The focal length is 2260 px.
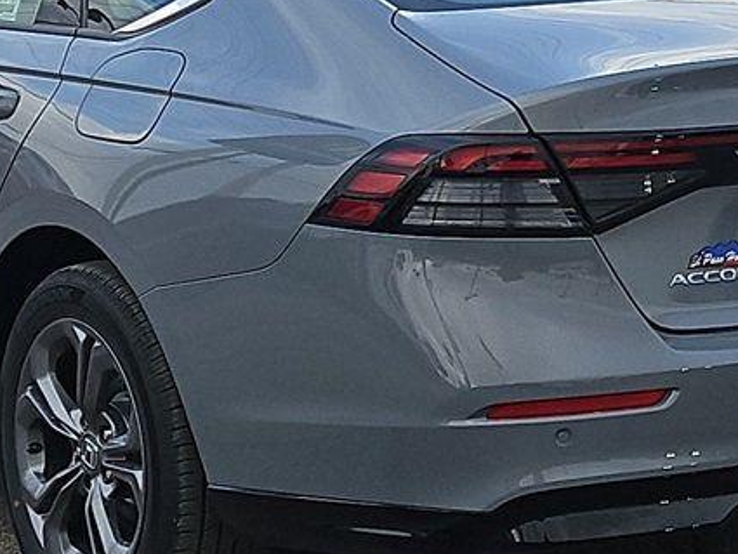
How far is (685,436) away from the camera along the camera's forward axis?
3579 mm

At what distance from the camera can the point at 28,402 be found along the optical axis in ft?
14.3

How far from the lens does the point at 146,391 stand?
13.1ft

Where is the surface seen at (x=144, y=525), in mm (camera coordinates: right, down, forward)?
(-402, 445, 4061)

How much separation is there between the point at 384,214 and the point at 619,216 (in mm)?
370

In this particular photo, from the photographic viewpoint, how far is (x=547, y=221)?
140 inches

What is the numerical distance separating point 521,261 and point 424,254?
154mm

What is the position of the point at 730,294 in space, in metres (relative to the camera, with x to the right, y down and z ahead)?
(0.58, 0.03, 3.65)

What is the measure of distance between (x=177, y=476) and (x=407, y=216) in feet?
2.30

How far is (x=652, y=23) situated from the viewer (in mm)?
3887

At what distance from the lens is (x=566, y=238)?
140 inches

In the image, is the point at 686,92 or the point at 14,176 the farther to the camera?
the point at 14,176

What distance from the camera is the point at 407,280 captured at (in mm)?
3571

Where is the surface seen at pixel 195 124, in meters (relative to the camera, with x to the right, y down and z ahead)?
(-0.30, -0.27, 3.94)

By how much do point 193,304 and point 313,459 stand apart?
0.35m

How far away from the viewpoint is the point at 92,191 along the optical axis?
4070mm

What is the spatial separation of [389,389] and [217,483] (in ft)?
1.40

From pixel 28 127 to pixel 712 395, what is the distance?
4.77 feet

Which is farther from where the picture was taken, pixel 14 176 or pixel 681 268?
pixel 14 176

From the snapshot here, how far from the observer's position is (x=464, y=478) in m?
3.59
